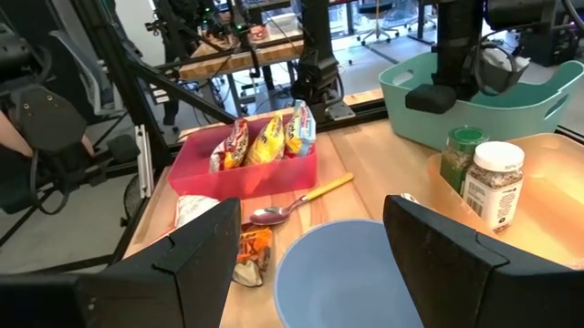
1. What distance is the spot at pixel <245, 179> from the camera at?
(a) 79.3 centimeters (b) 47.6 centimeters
b
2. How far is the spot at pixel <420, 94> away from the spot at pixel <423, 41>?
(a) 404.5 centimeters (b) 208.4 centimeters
a
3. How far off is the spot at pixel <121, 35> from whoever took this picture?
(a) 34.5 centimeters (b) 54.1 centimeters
b
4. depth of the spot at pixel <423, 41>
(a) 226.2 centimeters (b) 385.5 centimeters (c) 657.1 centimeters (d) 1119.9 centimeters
b
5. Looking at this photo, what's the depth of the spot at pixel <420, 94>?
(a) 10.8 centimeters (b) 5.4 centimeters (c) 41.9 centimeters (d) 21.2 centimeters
c
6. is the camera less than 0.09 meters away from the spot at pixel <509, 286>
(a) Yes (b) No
a
